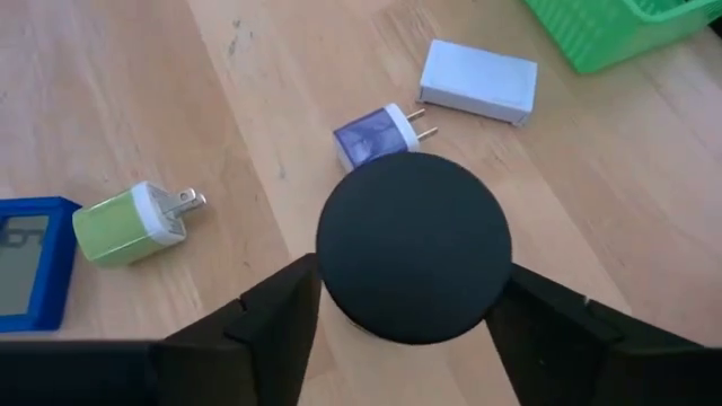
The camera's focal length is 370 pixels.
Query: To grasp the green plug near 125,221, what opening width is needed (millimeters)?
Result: About 31 mm.
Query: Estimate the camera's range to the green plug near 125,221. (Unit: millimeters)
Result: Maybe 159 mm.
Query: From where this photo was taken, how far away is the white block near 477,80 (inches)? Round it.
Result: Somewhere near 8 in.
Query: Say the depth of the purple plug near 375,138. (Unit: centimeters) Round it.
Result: 17 cm.
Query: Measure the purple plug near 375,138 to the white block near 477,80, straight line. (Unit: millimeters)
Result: Roughly 73 mm in a straight line.
